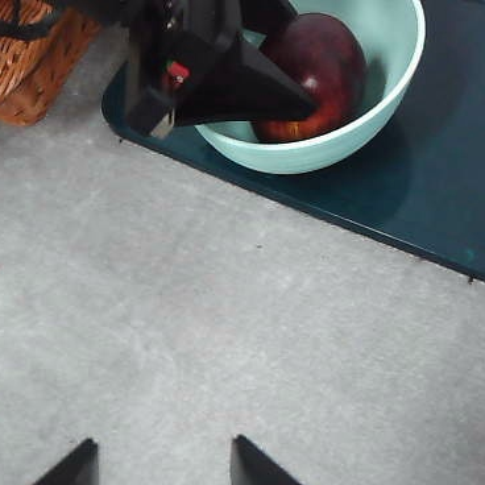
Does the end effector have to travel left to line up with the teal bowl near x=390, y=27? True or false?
false
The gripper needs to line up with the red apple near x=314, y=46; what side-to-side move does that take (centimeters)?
right 7.0 cm
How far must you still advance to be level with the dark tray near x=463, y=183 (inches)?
roughly 7.7 in
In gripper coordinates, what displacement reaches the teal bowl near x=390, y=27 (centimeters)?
right 11.1 cm, then up 9.8 cm, then forward 21.7 cm
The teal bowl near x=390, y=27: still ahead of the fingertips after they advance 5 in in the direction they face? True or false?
true
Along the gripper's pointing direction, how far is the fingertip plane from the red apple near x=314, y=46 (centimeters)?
roughly 19.8 cm
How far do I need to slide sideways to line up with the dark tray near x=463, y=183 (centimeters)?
right 14.9 cm
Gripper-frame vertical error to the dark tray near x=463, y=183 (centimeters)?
up 2.5 cm
